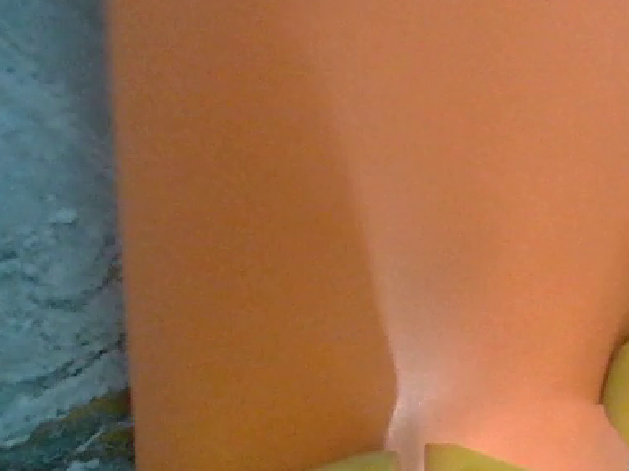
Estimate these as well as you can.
**Tell me the distance from the viewpoint to the sheet at <417, 140>. [mm]**
72

**Can you tell how far the point at <202, 186> is from the camera? [mm]**
62

**30 mm: is the point at <370, 84> farther than that from the camera?**
yes

